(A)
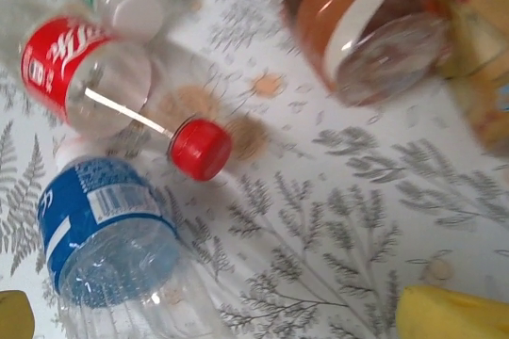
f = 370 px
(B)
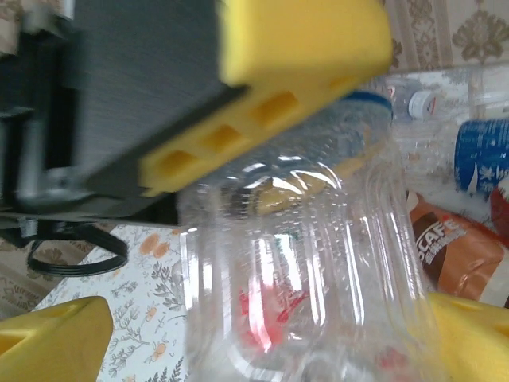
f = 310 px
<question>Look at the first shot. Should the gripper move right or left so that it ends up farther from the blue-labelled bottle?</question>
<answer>right</answer>
